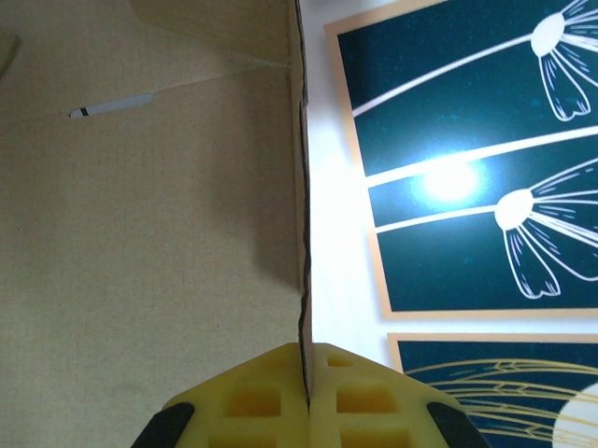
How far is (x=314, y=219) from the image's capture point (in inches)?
16.70

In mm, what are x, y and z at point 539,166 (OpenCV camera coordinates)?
(217, -55, 330)

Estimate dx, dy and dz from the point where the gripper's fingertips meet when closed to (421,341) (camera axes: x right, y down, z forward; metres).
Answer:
(0.147, 0.103, 0.353)

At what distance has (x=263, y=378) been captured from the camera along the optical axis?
0.237 ft

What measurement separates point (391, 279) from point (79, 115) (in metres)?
0.353

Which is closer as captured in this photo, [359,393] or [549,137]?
[359,393]

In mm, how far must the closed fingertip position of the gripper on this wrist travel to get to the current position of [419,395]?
34

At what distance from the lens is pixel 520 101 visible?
31.4 centimetres

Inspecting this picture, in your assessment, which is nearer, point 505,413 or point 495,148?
point 495,148

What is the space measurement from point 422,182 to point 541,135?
0.107 metres

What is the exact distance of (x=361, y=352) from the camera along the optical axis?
48.2cm

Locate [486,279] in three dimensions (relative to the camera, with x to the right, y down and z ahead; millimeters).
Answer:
(199, 55, 389)

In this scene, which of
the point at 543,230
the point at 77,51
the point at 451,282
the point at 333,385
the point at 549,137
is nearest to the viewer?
the point at 333,385

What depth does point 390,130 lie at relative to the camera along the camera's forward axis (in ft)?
1.176

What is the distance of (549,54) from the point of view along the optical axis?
0.295 meters

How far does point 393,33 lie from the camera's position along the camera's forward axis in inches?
12.74

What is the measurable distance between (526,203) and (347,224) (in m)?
0.176

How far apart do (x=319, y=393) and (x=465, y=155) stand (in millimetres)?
334

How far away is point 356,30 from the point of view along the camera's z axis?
1.089ft

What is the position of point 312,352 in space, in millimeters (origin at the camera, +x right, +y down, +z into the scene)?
(3, 27, 80)

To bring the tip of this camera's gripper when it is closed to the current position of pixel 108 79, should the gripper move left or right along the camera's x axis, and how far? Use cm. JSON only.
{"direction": "left", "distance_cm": 8.3}

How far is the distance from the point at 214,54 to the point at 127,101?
0.042 metres

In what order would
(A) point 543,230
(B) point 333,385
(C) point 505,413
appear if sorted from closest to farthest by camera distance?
(B) point 333,385, (A) point 543,230, (C) point 505,413

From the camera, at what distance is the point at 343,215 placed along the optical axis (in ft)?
1.347

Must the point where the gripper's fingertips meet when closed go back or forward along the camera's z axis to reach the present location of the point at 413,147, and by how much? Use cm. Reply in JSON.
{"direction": "forward", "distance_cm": 26.5}

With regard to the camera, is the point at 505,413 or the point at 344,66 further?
the point at 505,413

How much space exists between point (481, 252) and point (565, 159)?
11.3 centimetres
